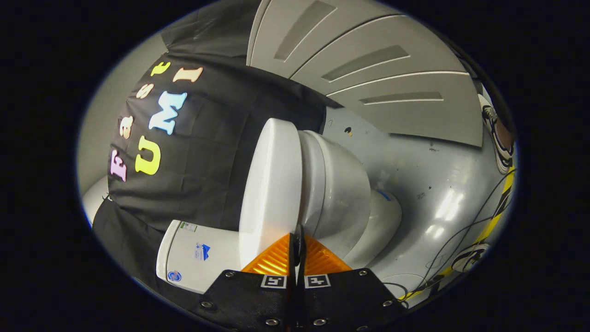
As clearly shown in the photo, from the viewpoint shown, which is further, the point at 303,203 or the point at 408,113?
the point at 408,113

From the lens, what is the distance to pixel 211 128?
0.83m

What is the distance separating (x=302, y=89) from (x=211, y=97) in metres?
0.63

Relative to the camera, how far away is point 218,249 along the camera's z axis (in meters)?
0.34

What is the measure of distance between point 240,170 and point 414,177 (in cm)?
93.3

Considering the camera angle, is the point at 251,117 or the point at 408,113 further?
the point at 251,117

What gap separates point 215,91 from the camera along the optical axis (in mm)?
775

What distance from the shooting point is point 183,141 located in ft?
2.60

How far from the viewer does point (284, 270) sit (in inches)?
3.24

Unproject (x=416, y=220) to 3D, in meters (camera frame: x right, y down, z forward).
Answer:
(0.350, 0.165, 0.328)

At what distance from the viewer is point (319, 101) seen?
97.4 cm

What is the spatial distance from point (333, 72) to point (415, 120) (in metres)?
0.22

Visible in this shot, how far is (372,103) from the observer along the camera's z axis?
290mm

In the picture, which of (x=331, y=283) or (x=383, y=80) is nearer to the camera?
(x=331, y=283)

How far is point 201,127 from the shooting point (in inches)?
31.90

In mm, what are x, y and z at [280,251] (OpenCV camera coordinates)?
(-15, 73, 106)

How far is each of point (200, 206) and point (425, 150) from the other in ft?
4.27

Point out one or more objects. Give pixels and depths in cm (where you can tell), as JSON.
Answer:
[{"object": "glossy grey floor", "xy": [437, 185]}, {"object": "pale panelled wall", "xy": [368, 59]}, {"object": "tank", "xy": [198, 253], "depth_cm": 28.9}]
